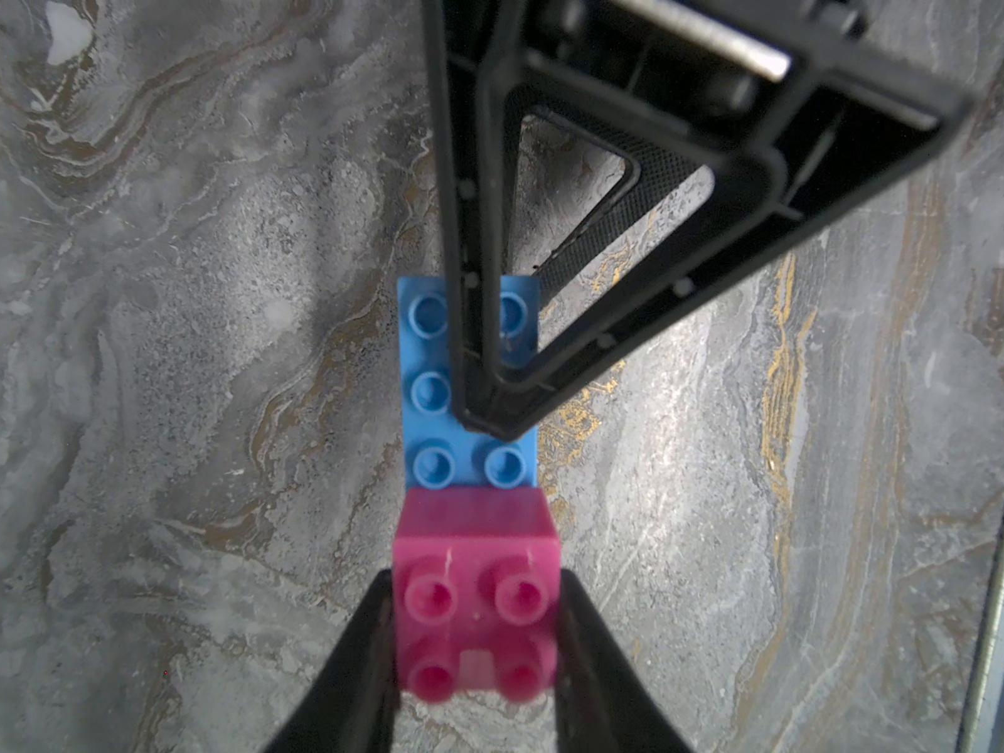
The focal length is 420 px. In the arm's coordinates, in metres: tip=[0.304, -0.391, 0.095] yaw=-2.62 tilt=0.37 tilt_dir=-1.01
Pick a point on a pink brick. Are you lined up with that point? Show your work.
Pink brick: at (477, 541)
Where the gripper would land: (480, 595)
Error right in the image ≈ -0.001 m
Error up in the image ≈ 0.021 m
Image right, in the arm's axes = (cos(yaw), sin(yaw)) = (cos(-2.62), sin(-2.62)) = (-0.867, -0.498)
Image up, in the arm's axes = (-sin(yaw), cos(yaw)) = (0.498, -0.867)
Move = error right * image right + error up * image up = -0.001 * (-0.867, -0.498) + 0.021 * (0.498, -0.867) = (0.011, -0.018) m
Target = tip + move = (0.304, -0.391) + (0.011, -0.018) = (0.315, -0.409) m
Distance to move = sqrt(0.011^2 + (-0.018)^2) = 0.021 m
Lined up (within 0.02 m)? 0.021 >= 0.02, so no
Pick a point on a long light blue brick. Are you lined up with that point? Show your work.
Long light blue brick: at (434, 391)
Where the gripper would land: (480, 595)
Error right in the image ≈ -0.010 m
Error up in the image ≈ 0.044 m
Image right, in the arm's axes = (cos(yaw), sin(yaw)) = (cos(-2.62), sin(-2.62)) = (-0.867, -0.498)
Image up, in the arm's axes = (-sin(yaw), cos(yaw)) = (0.498, -0.867)
Move = error right * image right + error up * image up = -0.010 * (-0.867, -0.498) + 0.044 * (0.498, -0.867) = (0.031, -0.033) m
Target = tip + move = (0.304, -0.391) + (0.031, -0.033) = (0.335, -0.424) m
Distance to move = sqrt(0.031^2 + (-0.033)^2) = 0.045 m
Lined up (within 0.02 m)? 0.045 >= 0.02, so no
